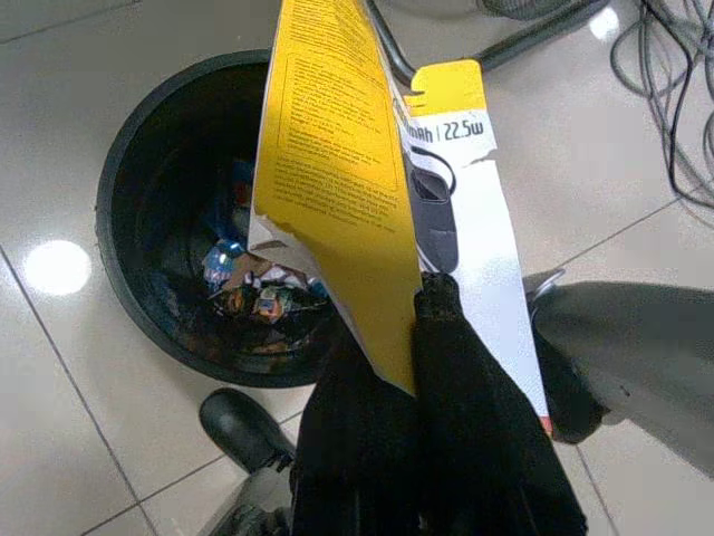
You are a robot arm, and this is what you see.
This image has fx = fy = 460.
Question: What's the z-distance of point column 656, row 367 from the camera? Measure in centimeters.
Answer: 21.7 cm

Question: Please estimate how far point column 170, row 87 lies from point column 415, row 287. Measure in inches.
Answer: 11.7 in

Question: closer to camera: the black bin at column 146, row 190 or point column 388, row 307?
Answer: Point column 388, row 307

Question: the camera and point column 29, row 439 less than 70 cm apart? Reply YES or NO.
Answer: YES

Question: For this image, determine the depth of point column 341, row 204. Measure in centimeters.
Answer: 9.6 cm

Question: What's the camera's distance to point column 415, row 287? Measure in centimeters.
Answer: 9.5 cm

